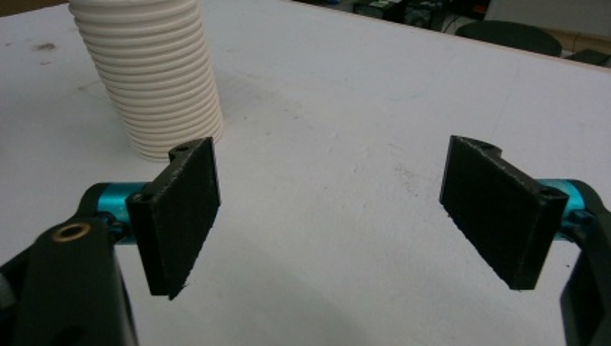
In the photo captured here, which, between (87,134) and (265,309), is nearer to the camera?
(265,309)

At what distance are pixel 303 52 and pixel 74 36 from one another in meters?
0.309

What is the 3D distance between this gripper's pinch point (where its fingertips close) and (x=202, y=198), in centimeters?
4.3

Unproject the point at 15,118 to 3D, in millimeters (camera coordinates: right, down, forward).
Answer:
(-252, -47, 271)

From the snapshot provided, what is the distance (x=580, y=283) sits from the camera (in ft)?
0.216

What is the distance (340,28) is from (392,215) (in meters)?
0.337

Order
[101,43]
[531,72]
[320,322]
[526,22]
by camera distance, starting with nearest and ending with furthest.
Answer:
[320,322], [101,43], [531,72], [526,22]

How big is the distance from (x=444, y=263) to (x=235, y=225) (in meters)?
0.120

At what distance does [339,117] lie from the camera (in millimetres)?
272

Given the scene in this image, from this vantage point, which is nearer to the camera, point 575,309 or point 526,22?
point 575,309

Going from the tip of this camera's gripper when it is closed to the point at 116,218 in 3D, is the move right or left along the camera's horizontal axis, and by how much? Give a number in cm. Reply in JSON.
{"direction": "left", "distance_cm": 5.6}

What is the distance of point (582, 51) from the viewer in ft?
5.044

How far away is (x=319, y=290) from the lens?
0.158 metres

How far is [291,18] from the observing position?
18.53 inches

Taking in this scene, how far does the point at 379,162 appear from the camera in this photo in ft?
0.752

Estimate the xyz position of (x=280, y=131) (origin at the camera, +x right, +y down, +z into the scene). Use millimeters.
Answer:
(-20, -33, 256)

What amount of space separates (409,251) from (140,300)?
14.3cm

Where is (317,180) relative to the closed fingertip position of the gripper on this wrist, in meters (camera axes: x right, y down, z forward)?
(0.000, -0.001, 0.103)

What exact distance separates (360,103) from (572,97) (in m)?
0.208

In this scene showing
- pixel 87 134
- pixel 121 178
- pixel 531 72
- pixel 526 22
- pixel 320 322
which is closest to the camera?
pixel 320 322

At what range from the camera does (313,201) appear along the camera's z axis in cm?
20.2

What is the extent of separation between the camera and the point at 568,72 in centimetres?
33.8

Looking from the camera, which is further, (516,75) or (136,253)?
(516,75)

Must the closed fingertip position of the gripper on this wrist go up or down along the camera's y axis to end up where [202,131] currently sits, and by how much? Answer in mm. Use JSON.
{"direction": "up", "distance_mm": 36}

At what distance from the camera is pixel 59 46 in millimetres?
388

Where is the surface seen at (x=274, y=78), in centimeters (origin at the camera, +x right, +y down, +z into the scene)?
(-3.2, -9.7, 32.4)

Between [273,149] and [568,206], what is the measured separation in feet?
0.618
